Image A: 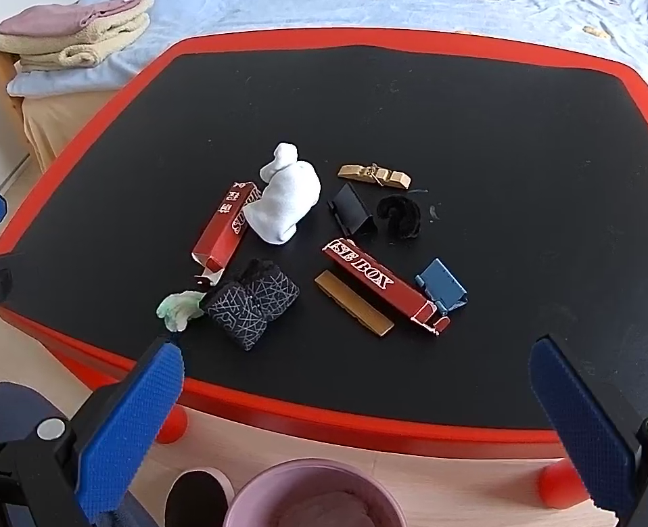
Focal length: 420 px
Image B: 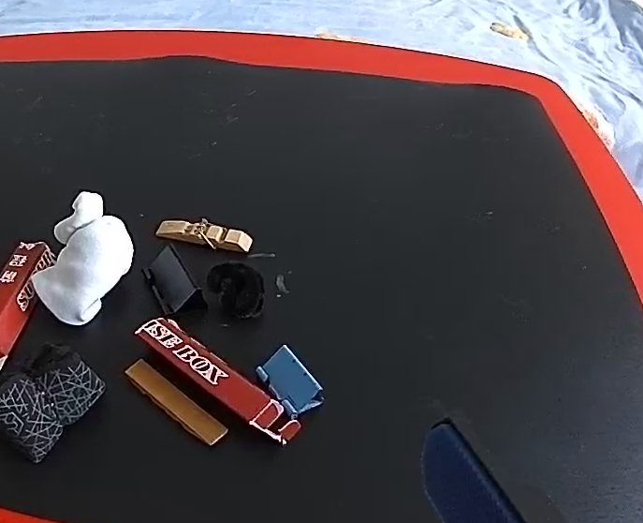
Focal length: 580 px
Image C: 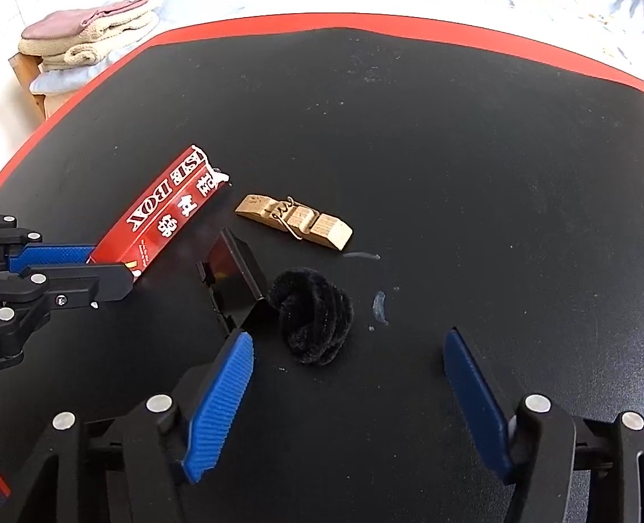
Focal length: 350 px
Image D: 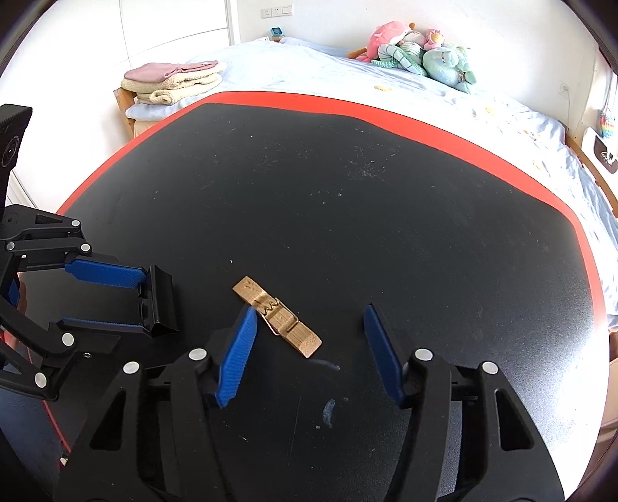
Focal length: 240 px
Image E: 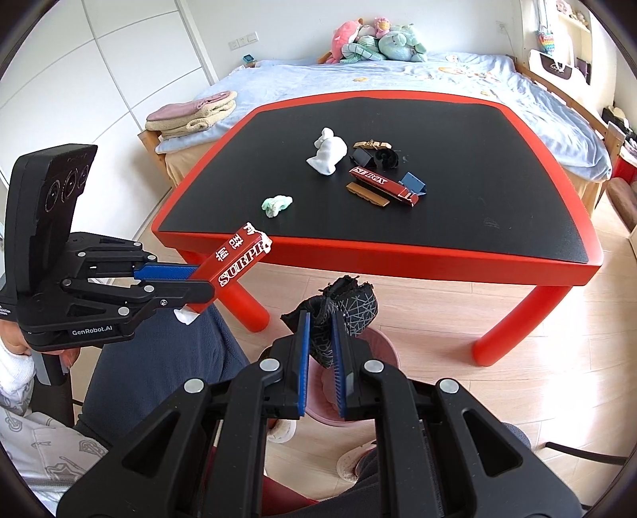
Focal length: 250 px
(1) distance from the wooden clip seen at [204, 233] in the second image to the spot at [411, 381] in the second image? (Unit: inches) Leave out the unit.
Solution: 6.0
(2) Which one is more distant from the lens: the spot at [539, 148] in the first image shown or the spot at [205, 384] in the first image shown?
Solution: spot at [539, 148] in the first image shown
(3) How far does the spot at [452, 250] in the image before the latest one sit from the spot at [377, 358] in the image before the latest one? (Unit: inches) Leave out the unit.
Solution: 4.1
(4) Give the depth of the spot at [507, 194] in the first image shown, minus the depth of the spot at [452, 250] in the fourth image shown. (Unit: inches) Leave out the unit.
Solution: 6.2
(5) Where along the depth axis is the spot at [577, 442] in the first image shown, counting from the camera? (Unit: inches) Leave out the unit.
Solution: 3.0
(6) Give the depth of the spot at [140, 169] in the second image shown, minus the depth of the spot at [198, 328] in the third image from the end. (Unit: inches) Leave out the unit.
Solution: 10.2
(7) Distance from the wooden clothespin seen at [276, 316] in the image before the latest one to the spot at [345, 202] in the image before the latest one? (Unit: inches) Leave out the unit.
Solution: 4.0
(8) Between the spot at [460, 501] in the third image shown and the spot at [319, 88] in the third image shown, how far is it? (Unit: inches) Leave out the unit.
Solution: 10.0
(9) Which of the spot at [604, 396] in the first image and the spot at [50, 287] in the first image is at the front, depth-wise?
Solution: spot at [604, 396] in the first image
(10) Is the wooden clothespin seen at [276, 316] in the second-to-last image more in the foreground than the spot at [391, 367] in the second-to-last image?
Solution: nope
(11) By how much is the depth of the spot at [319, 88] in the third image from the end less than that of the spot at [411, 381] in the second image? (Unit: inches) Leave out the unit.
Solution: 2.4
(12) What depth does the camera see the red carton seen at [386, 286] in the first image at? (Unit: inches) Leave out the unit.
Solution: 9.9
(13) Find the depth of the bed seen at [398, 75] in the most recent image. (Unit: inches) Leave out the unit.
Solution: 31.5
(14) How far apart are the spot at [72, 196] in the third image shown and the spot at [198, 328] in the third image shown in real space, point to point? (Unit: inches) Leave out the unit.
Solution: 6.4
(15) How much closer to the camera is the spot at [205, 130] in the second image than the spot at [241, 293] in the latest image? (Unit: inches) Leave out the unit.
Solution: 6.7
